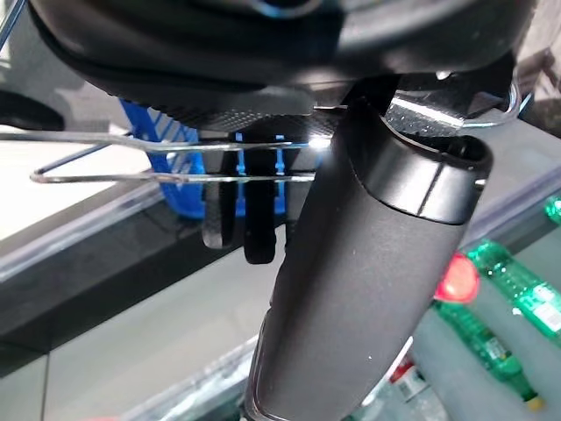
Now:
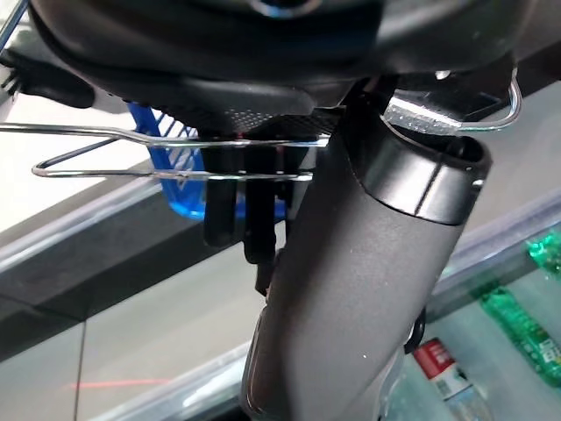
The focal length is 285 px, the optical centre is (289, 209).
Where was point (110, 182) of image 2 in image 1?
[78, 208]
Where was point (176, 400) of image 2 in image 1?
out of view
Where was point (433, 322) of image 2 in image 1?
hidden
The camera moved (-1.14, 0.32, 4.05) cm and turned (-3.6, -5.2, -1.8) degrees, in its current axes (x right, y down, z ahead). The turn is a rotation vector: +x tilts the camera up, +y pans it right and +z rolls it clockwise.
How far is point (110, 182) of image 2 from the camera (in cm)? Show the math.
Match in image 1: (78, 208)
Lens distortion: small
Corrected for the turn = (78, 208) rotated by (3.6, 5.2, 1.8) degrees = (116, 185)
Shift in x = 116 - 110 = 6 px, too small to triangulate
Depth by eye ≈ 69.9 cm
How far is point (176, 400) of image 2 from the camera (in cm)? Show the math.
Match in image 1: out of view, so can't triangulate
Depth by eye ≈ 40.2 cm
